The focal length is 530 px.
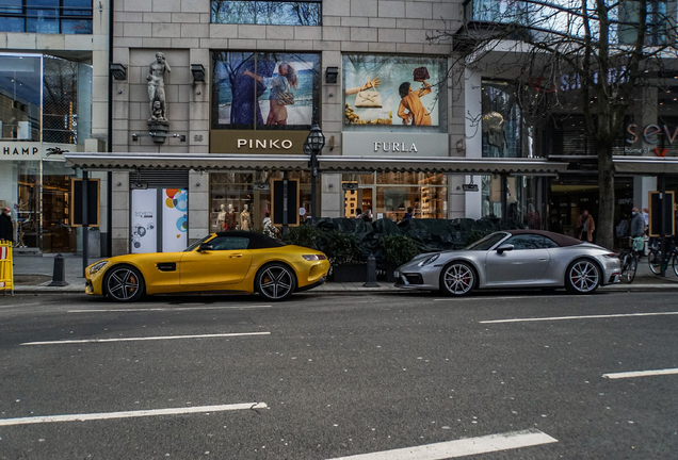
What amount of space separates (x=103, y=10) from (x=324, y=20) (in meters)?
8.15

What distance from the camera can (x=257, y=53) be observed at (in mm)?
20062

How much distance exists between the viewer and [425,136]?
20234 mm

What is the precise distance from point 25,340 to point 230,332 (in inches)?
94.3

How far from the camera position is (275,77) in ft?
66.0

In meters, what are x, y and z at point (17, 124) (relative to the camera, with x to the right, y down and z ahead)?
(-11.93, -3.94, 19.83)

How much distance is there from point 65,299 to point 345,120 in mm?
12460

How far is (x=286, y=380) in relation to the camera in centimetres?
457

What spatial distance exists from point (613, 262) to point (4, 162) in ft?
66.6

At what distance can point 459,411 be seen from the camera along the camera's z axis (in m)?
3.82

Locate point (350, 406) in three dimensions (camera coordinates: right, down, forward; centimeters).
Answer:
(8, 130, 393)

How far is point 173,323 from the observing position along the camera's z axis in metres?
7.41

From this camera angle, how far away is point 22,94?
1992cm

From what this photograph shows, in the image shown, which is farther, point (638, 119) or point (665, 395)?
point (638, 119)

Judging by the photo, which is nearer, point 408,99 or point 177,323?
point 177,323

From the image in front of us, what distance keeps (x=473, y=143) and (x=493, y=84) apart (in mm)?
2532

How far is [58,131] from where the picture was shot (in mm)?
20047

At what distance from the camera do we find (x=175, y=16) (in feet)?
64.9

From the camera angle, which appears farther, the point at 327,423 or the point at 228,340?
the point at 228,340

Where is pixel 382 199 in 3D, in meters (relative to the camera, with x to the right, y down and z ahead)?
(1.65, -1.16, 20.44)

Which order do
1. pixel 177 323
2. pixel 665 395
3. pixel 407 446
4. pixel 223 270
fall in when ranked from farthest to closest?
pixel 223 270 > pixel 177 323 > pixel 665 395 > pixel 407 446

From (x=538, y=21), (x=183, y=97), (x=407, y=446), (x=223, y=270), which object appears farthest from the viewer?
(x=183, y=97)

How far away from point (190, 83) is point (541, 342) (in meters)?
17.2
